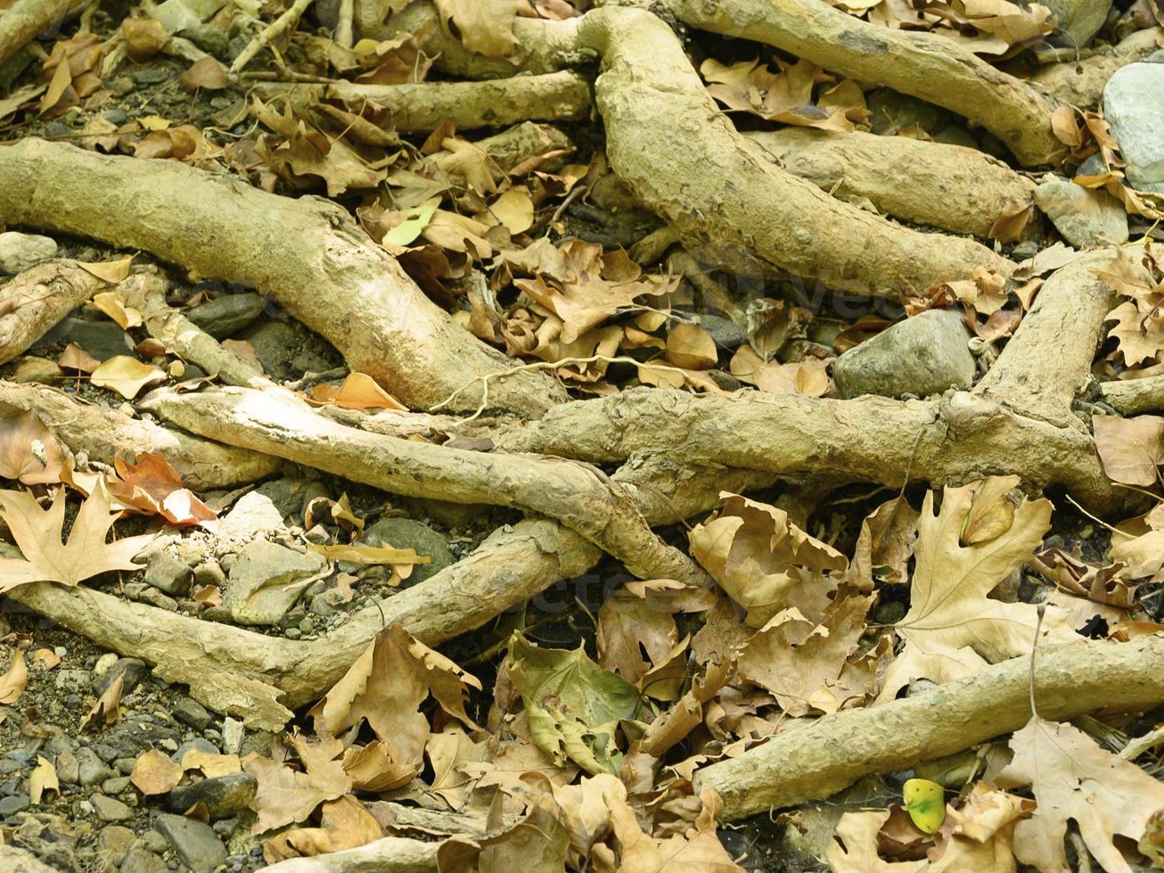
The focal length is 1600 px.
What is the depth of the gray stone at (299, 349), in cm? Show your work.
Edge pixels: (255, 356), (341, 357)
Actual size ≈ 20.7 cm
Apparent size = √((341 - 255)² + (357 - 356)²) = 86 px
Depth = focal length × actual size / apparent size = 1600 × 20.7 / 86 = 385.1 cm
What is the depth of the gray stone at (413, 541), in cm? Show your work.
Edge pixels: (383, 518), (433, 574)
Actual size ≈ 15.9 cm
Apparent size = √((433 - 383)² + (574 - 518)²) = 75 px
Depth = focal length × actual size / apparent size = 1600 × 15.9 / 75 = 339.2 cm
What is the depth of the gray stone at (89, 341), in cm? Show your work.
Edge pixels: (37, 341), (133, 352)
Actual size ≈ 22.9 cm
Apparent size = √((133 - 37)² + (352 - 341)²) = 97 px
Depth = focal length × actual size / apparent size = 1600 × 22.9 / 97 = 377.7 cm
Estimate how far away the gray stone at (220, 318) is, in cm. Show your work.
Edge pixels: (198, 327), (267, 302)
Actual size ≈ 17.9 cm
Apparent size = √((267 - 198)² + (327 - 302)²) = 73 px
Depth = focal length × actual size / apparent size = 1600 × 17.9 / 73 = 392.3 cm
